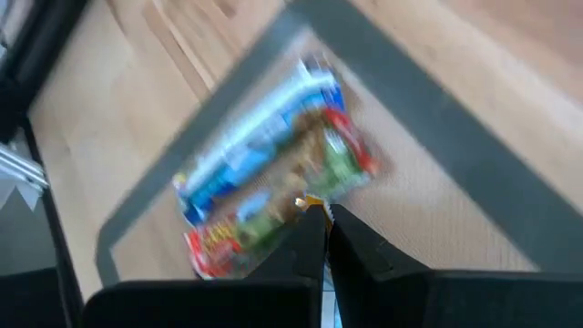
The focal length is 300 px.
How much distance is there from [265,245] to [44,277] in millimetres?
300

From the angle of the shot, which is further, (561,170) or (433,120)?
(433,120)

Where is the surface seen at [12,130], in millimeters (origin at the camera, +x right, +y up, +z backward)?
(-352, 43, -365)

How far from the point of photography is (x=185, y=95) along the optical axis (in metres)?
0.229

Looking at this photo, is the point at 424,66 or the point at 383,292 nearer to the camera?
the point at 383,292

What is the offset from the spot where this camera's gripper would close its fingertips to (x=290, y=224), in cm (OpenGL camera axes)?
(-1.3, -1.0, -3.0)

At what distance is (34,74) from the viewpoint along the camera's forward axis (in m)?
0.344

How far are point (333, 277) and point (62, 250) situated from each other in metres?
0.323

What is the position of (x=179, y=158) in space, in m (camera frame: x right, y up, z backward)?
(-0.087, 0.005, -0.223)

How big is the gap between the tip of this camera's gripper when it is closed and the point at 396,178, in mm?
57

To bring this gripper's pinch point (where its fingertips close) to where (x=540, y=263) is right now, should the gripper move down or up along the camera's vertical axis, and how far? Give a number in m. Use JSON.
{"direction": "down", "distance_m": 0.021}

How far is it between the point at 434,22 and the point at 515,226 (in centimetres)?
10.3

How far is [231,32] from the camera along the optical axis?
21.2 centimetres

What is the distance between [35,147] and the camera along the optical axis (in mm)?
349

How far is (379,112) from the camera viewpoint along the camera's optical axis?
15.6cm

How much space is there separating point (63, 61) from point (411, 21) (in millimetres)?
375

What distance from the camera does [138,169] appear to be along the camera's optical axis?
247 millimetres

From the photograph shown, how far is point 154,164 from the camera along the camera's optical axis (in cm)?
23.8

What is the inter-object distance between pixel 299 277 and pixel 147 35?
0.278m

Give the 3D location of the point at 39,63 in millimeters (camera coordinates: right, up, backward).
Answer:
(-295, 117, -338)

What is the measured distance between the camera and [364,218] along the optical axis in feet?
0.500

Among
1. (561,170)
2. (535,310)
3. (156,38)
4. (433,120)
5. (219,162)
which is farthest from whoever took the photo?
(156,38)

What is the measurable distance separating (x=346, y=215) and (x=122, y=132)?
0.245 m

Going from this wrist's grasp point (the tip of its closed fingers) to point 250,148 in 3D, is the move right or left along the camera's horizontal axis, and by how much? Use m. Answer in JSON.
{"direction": "left", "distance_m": 0.035}

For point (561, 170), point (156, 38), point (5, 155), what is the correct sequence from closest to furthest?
point (561, 170), point (156, 38), point (5, 155)

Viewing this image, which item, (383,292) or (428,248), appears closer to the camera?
(383,292)

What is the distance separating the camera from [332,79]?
151 millimetres
